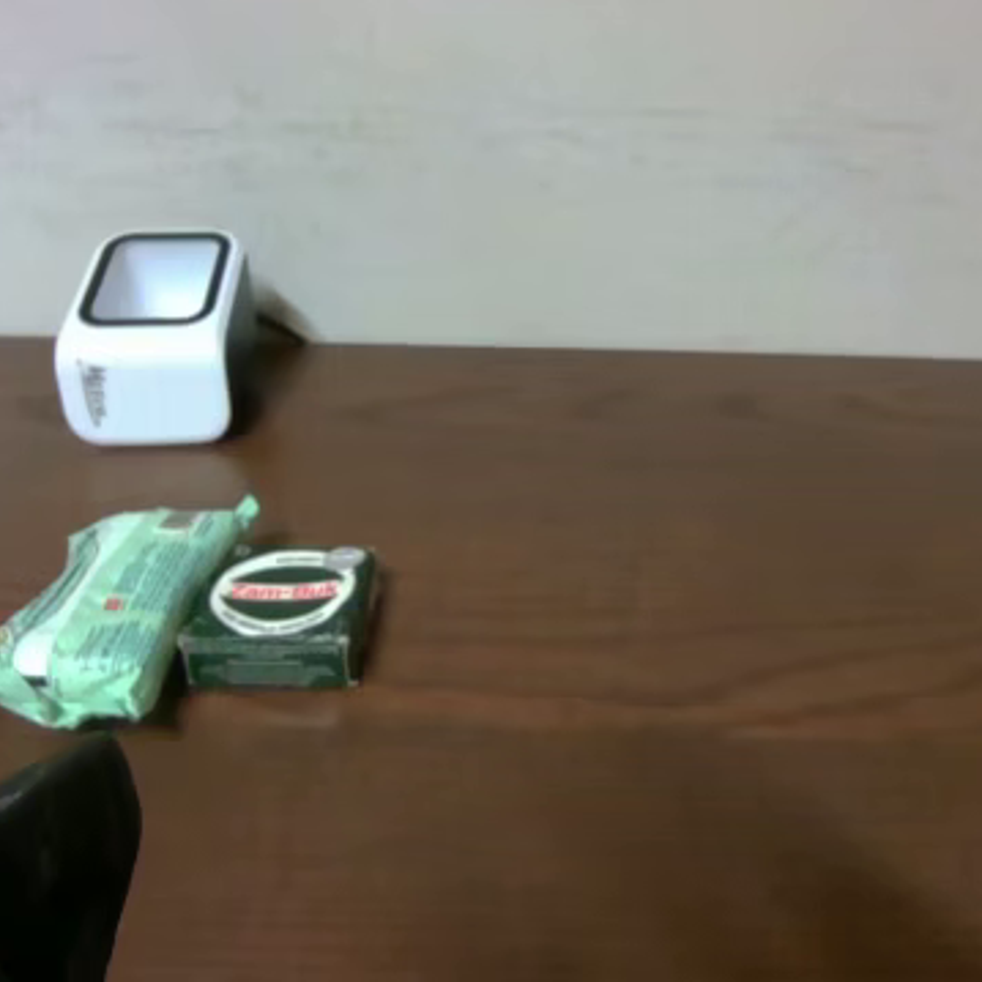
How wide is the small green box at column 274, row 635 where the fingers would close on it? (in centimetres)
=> About 6.4 centimetres, judging by the image.
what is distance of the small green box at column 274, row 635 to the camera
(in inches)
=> Close to 12.7 inches.
